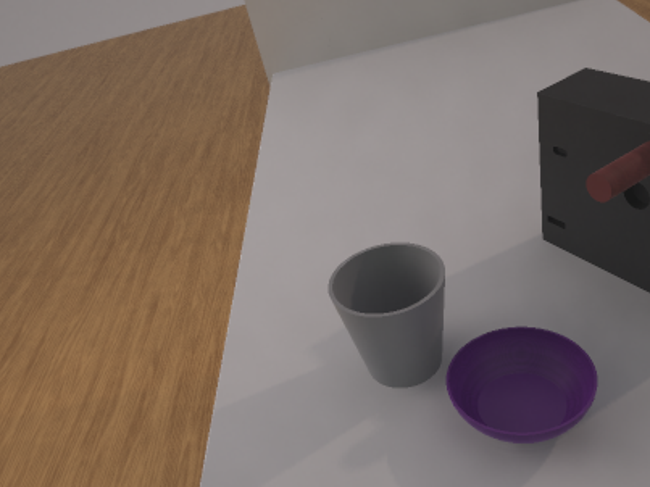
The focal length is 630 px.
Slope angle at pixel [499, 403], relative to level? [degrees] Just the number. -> 0
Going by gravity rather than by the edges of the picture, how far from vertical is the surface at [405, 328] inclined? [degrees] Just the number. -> 9
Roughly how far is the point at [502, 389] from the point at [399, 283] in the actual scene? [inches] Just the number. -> 4.2
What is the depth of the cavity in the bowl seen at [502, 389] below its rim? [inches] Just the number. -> 1.1
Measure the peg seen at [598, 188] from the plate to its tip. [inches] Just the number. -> 2.0
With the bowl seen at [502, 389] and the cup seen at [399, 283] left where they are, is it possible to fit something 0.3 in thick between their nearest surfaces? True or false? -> true
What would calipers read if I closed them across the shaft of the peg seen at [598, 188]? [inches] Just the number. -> 0.8
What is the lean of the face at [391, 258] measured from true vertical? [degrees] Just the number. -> 9
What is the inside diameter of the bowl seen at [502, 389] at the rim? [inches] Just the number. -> 3.5
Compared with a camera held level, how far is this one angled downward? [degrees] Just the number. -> 32
